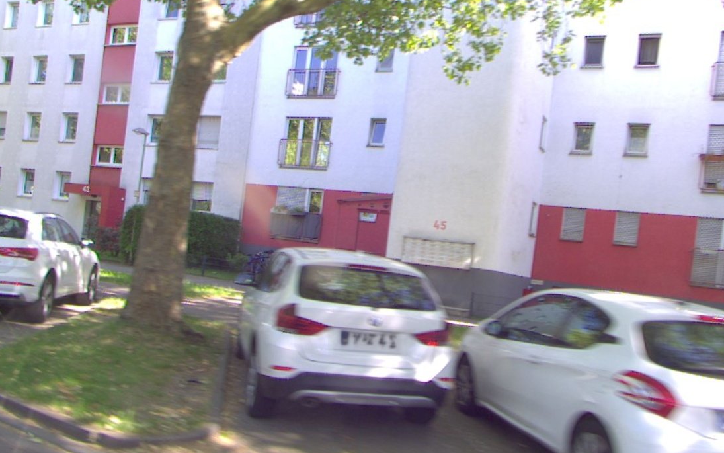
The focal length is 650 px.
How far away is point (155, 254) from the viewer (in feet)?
26.6

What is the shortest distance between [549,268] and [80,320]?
1552cm

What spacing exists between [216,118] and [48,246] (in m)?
19.5

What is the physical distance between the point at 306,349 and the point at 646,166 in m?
18.0

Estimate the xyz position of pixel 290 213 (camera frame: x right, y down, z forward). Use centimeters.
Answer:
(-279, -48, 2614)

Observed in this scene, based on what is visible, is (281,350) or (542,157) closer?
(281,350)

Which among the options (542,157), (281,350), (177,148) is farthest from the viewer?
(542,157)

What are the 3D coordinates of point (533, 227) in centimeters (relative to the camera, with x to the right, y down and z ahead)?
(578, 4, 2160)

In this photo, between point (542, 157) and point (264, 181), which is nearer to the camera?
point (542, 157)

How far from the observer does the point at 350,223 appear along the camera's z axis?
82.6ft

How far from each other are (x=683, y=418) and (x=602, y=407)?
53cm

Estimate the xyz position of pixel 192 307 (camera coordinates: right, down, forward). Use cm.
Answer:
(-346, 161, 1351)

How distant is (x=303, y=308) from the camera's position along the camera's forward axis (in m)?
5.29

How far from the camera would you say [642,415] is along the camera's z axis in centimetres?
401

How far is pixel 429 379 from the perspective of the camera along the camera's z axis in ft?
17.7

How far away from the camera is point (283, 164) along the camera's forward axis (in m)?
27.0

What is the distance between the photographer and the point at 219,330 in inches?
408

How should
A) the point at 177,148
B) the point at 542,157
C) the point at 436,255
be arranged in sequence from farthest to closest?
the point at 542,157 → the point at 436,255 → the point at 177,148

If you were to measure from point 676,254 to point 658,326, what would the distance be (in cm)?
1709

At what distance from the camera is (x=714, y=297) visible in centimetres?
1899

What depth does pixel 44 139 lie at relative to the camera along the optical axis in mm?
33581

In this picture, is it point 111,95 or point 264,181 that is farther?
point 111,95

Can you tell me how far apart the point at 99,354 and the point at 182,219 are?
186 cm
